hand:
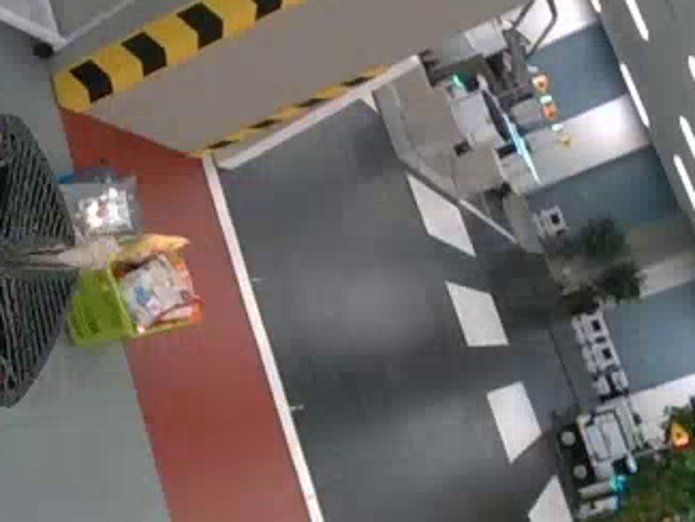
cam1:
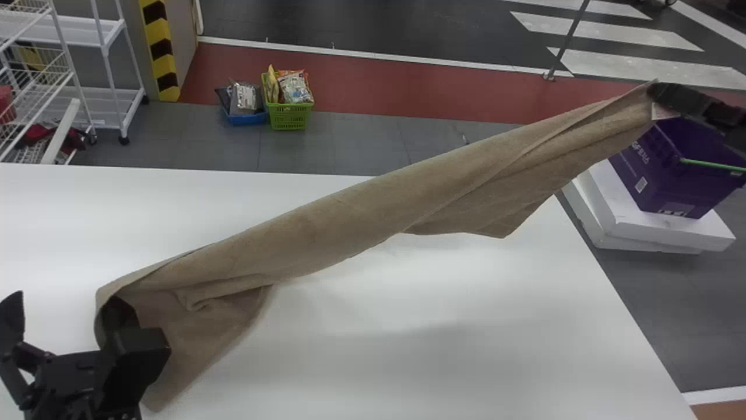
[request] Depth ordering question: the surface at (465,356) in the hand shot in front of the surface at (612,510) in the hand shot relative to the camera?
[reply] yep
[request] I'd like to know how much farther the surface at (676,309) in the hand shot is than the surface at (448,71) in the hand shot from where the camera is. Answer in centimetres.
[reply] 303
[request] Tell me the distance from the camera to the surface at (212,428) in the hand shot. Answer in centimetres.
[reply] 257
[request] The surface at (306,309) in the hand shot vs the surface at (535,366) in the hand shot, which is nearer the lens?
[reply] surface at (306,309) in the hand shot
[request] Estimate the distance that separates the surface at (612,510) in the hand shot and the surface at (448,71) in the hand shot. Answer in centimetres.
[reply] 488
